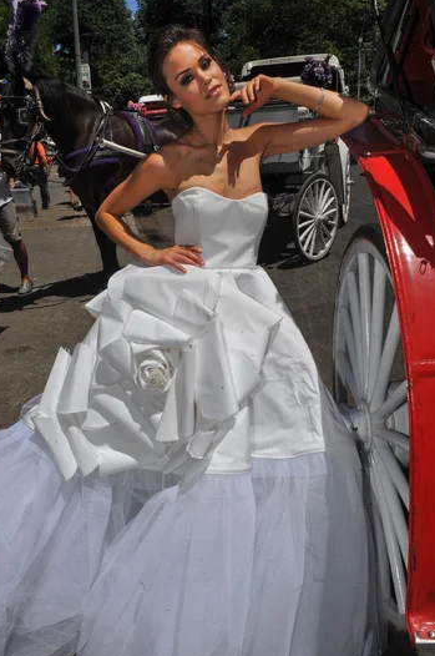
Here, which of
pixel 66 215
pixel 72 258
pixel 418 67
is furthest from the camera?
pixel 66 215

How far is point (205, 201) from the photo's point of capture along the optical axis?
1.95 metres

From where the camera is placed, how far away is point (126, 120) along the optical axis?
20.9ft

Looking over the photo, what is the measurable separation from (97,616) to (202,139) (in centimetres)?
157

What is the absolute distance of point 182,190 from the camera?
2.04 meters

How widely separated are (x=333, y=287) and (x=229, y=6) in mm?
41689

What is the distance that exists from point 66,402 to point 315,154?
6.69 m

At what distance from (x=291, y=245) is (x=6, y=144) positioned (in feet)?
11.8

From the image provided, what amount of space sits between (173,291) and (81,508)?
2.57ft

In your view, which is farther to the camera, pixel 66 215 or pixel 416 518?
pixel 66 215

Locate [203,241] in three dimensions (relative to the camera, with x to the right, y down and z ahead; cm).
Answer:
(-5, -29, 201)

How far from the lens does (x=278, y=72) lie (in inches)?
480

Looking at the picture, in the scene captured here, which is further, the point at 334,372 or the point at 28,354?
the point at 28,354

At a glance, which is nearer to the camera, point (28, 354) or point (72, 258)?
point (28, 354)

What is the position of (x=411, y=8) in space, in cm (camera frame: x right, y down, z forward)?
(72, -118, 222)

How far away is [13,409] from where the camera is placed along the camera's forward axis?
154 inches

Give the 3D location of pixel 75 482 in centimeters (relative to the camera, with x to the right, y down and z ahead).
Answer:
(-47, 51, 199)

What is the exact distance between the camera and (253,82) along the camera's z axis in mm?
1903

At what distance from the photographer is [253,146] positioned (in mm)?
2107

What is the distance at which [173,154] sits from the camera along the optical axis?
6.71 feet

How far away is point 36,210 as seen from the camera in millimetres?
11682

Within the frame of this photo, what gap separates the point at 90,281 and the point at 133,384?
514cm

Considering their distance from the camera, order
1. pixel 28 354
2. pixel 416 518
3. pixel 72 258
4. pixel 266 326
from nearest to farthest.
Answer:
1. pixel 416 518
2. pixel 266 326
3. pixel 28 354
4. pixel 72 258
